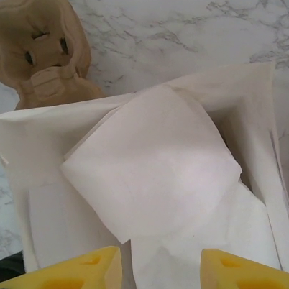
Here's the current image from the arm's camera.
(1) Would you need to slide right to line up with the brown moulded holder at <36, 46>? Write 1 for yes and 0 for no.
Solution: 0
